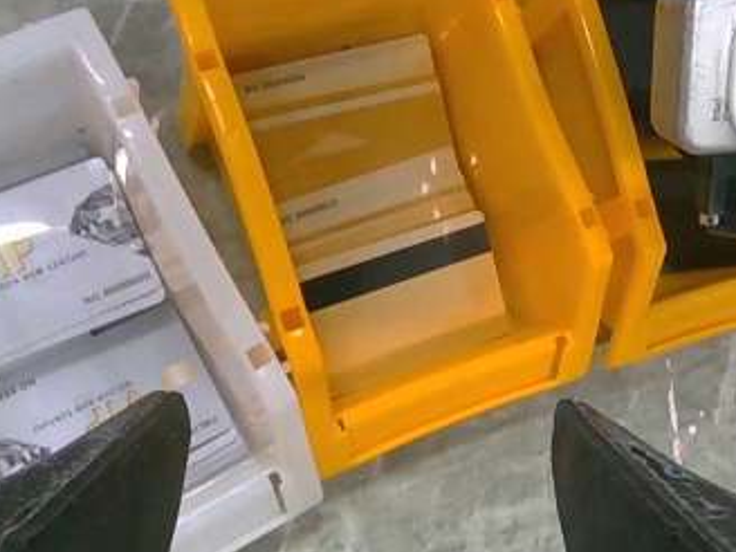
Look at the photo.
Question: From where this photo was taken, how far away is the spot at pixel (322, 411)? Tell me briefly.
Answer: From where the picture was taken, the spot at pixel (322, 411) is about 29.4 cm away.

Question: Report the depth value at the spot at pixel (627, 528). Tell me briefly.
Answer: From the viewpoint of this photo, the spot at pixel (627, 528) is 10.1 cm away.

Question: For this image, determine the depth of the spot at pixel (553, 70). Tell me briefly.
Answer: The camera sees the spot at pixel (553, 70) at a depth of 35.4 cm.

